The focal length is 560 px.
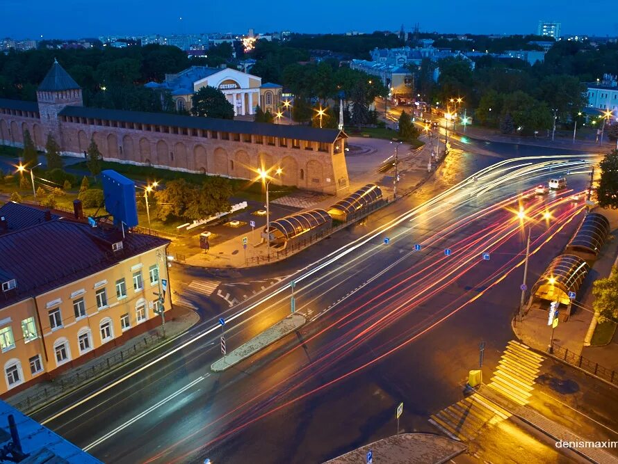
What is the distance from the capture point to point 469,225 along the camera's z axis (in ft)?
180

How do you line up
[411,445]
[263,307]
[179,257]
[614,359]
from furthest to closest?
[179,257], [263,307], [614,359], [411,445]

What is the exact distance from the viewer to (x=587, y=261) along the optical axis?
45.0 meters

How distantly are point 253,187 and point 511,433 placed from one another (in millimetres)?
48887

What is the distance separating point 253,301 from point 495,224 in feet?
91.2

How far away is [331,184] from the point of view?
220 ft

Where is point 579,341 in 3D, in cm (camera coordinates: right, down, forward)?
(1644, 664, 3374)

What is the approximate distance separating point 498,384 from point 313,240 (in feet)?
81.2

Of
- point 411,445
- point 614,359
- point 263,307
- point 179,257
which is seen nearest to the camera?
point 411,445

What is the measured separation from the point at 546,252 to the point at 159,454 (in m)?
36.1

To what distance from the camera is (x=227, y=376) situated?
30475 millimetres

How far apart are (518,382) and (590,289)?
1474cm

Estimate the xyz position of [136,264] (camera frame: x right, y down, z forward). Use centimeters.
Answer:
(-1073, 199, 3478)

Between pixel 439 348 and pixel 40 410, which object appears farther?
pixel 439 348

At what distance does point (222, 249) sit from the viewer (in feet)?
161

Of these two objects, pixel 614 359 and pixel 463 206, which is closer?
pixel 614 359

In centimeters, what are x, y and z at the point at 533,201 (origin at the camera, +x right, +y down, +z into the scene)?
(2572, -351, 6361)

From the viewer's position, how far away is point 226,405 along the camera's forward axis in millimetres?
28035

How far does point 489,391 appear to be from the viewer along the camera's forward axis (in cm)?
2902

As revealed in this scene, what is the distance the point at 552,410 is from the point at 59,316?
26438 mm

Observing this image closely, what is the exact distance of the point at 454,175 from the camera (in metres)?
76.7

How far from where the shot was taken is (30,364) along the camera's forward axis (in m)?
29.9

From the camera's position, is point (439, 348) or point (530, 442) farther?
point (439, 348)
